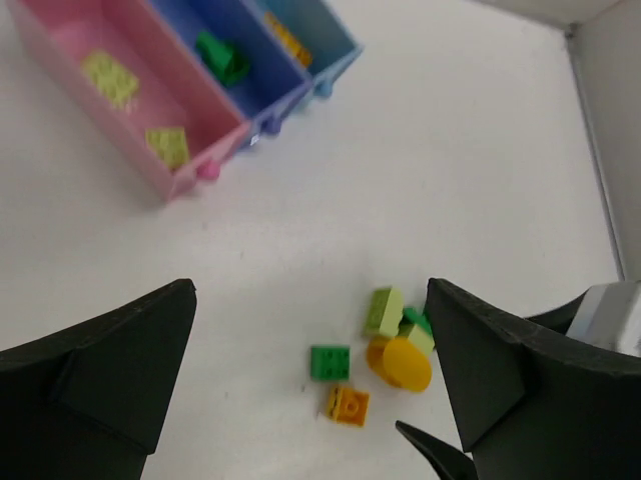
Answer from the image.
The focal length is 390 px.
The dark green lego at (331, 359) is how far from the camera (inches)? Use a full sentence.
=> The distance from the camera to the dark green lego at (331, 359) is 13.9in.
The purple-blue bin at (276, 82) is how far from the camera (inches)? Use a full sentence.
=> The distance from the camera to the purple-blue bin at (276, 82) is 14.2in.
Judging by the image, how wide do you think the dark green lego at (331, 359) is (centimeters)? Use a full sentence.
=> In reality, the dark green lego at (331, 359) is 3.5cm wide.
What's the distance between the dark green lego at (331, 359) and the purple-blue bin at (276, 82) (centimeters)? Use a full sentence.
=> The 3D distance between the dark green lego at (331, 359) and the purple-blue bin at (276, 82) comes to 25.9cm.
